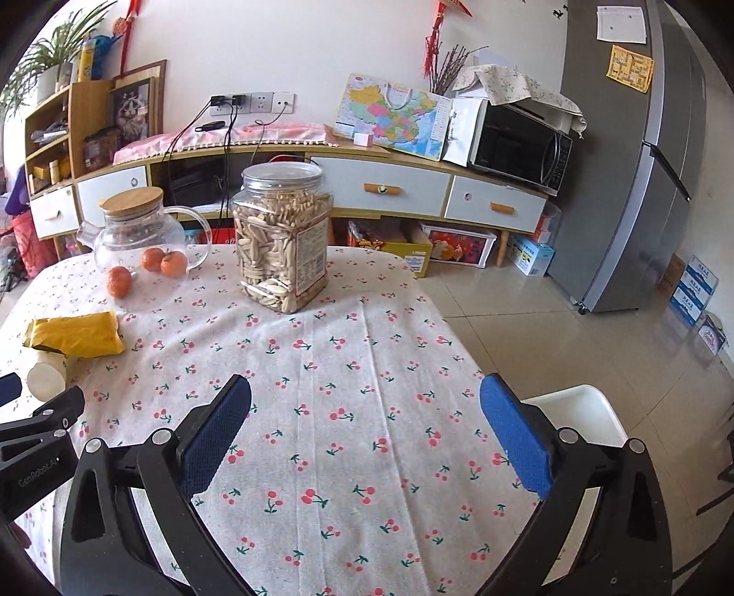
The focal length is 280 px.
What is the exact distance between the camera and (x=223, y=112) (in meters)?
0.793

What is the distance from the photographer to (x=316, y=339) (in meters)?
0.281

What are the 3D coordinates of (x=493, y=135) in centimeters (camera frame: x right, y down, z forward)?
(41.8, -54.2, 75.8)

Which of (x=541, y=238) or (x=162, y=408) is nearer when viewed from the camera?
(x=162, y=408)

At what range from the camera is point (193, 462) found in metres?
0.060

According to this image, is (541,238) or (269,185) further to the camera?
(541,238)

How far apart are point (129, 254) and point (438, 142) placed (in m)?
1.036

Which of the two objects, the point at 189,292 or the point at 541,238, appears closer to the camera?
the point at 189,292

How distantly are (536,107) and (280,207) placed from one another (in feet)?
3.568

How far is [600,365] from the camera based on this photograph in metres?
0.751

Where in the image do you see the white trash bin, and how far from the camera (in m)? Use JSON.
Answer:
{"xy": [583, 413], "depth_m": 0.335}

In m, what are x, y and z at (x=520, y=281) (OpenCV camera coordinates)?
(0.685, -0.081, 1.133)

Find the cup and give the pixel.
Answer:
(46,378)

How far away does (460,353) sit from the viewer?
30.4 centimetres

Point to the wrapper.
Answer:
(76, 339)

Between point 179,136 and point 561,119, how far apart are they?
136.7 centimetres

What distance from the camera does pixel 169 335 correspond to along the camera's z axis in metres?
0.246

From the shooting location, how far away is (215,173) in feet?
2.638

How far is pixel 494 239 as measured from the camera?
1.091 meters

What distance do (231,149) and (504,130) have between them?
882 mm
